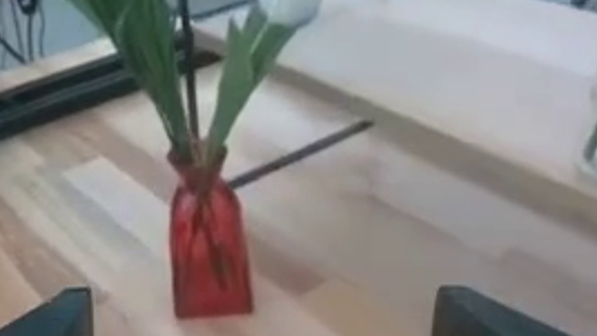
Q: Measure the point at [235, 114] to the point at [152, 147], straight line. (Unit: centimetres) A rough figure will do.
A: 28 centimetres.
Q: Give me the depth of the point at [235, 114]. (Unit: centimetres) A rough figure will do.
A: 41 centimetres.
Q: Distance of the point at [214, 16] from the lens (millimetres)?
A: 524 millimetres.
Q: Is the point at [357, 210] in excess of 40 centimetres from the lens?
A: Yes.
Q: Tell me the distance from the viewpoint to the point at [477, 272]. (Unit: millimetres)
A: 507 millimetres.
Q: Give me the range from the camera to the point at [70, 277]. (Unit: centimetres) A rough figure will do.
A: 50 centimetres.
